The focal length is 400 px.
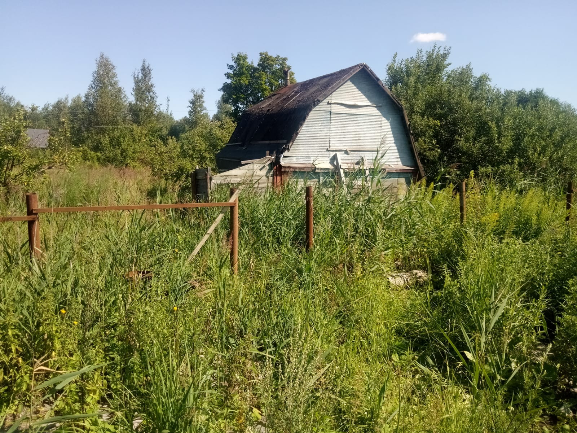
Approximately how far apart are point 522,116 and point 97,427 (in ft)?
65.5

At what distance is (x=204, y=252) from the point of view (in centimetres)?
514

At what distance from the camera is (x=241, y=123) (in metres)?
17.0

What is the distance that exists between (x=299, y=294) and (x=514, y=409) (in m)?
2.14

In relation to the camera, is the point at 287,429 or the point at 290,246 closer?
the point at 287,429

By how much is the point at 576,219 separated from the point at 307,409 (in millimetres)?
7423

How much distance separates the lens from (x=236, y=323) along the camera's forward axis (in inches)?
141

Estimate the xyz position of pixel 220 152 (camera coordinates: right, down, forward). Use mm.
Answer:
(-2884, -2746, 17188)

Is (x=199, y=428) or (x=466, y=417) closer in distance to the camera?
(x=199, y=428)

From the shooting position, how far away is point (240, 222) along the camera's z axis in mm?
6047

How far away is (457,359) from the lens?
4.04m

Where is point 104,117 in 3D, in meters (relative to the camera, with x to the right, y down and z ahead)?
(-18.80, -10.13, 41.22)

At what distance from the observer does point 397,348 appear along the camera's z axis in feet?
13.3

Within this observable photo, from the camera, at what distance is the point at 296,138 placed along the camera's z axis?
12.5m

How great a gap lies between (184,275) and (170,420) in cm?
211

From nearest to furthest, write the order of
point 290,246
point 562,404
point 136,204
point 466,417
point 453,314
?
1. point 466,417
2. point 562,404
3. point 453,314
4. point 290,246
5. point 136,204

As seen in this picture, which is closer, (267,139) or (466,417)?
(466,417)

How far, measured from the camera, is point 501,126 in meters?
17.7

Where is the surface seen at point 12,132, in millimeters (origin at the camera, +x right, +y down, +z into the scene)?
(-6598, -1993, 9617)

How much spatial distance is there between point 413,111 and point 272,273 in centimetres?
1693

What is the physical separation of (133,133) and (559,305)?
2900 centimetres

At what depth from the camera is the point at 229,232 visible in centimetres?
577

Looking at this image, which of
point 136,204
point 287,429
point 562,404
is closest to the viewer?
point 287,429
